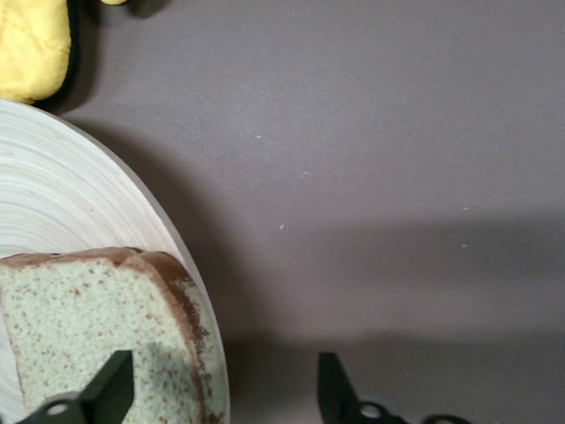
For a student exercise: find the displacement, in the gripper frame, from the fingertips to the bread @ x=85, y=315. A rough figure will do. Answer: 7cm left, then 2cm up, then 2cm forward.
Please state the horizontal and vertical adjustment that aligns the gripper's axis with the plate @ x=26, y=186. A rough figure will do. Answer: 11cm left, then 8cm up.
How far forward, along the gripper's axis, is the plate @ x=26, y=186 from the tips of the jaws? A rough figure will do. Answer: 5cm.
